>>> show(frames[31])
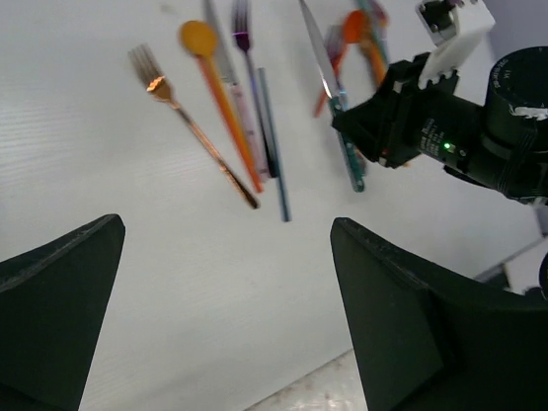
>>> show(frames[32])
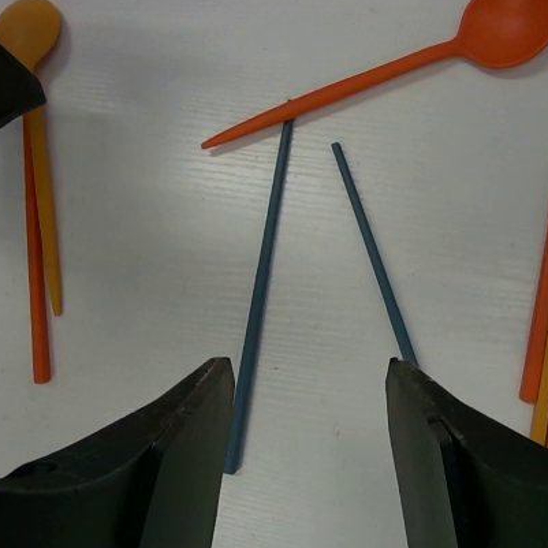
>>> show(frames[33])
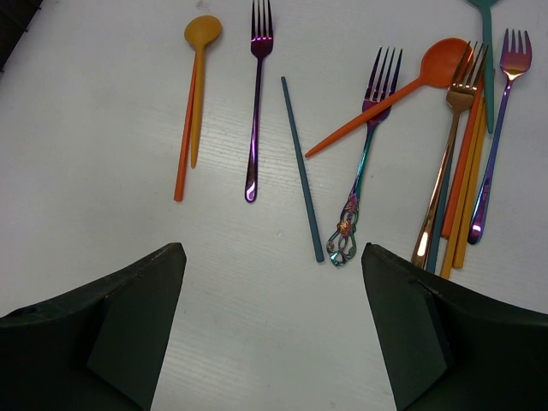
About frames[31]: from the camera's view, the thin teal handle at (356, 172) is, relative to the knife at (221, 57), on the right.
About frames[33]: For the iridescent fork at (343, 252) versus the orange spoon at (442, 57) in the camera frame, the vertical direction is down.
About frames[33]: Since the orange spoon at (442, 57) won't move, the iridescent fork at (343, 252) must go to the right in the image to meet it.
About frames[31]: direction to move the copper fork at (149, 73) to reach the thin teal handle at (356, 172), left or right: right
